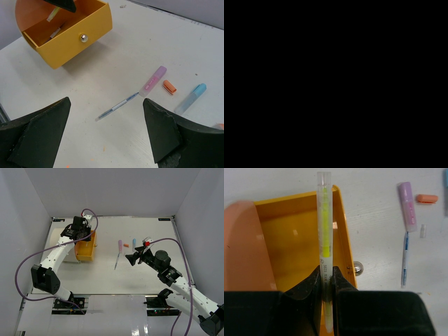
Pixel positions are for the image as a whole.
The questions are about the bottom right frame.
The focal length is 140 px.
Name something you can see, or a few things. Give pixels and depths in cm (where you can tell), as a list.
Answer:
- orange drawer (344,238)
- yellow pen (324,227): 10.0 cm
- bench (381,273): 35.3 cm

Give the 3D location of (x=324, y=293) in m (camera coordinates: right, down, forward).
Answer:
(-0.008, 0.034, 0.118)

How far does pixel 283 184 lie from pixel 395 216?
276 mm

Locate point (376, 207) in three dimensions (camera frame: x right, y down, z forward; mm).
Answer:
(104, -112, 332)

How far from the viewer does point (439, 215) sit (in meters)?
0.344

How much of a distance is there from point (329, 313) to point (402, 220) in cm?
30.9

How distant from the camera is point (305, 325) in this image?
0.065 metres

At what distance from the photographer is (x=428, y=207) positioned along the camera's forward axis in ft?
1.115

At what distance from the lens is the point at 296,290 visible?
81mm

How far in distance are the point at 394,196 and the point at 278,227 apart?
0.279m

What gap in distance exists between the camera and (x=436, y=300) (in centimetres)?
37.2

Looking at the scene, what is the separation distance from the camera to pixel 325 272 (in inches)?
4.41

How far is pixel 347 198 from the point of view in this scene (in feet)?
1.068

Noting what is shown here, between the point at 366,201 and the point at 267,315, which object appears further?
the point at 366,201

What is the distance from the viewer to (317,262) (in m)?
0.247

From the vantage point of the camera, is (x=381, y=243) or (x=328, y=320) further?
(x=381, y=243)

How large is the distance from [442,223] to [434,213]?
3.3 cm

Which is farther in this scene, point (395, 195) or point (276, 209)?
point (395, 195)
